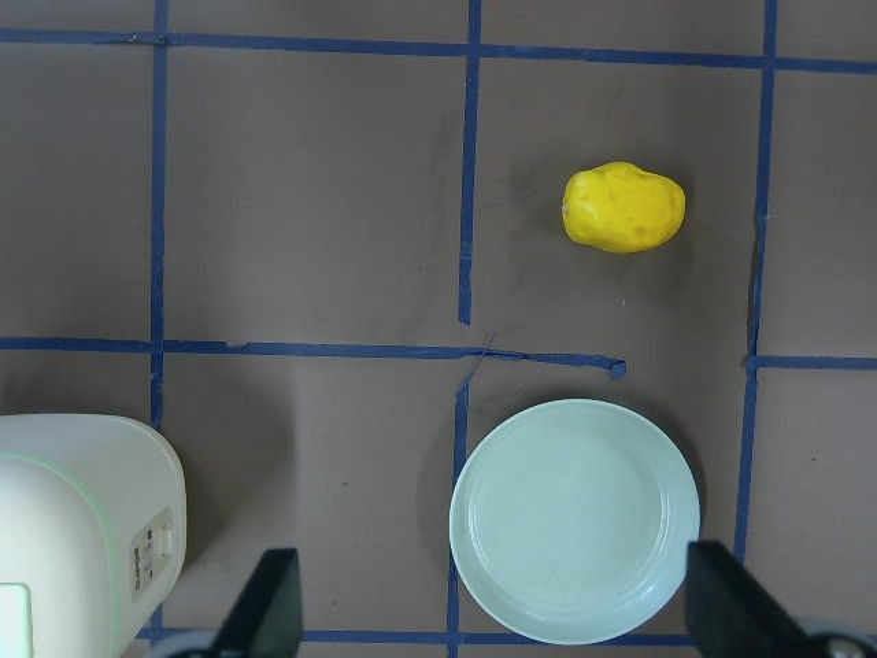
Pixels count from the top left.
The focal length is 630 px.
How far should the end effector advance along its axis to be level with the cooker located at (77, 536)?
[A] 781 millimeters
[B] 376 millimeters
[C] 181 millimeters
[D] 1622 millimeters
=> C
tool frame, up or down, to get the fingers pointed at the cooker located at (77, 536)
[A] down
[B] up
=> A
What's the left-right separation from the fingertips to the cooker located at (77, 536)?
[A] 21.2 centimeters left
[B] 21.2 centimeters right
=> A
